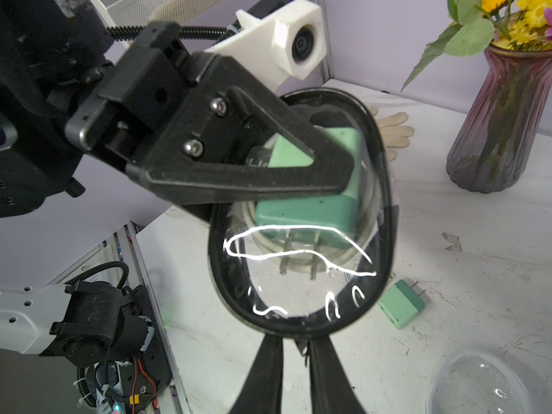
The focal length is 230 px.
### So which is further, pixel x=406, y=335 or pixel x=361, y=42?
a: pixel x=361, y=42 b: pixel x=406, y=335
a

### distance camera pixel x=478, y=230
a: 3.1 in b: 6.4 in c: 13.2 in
c

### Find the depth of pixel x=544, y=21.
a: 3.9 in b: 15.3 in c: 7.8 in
c

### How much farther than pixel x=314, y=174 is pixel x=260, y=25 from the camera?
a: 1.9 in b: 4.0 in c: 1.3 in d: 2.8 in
a

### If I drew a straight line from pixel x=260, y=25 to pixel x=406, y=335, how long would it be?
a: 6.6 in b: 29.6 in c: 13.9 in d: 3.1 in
c

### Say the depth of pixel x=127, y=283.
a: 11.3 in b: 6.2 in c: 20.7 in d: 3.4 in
c

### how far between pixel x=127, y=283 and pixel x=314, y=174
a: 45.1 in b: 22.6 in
b

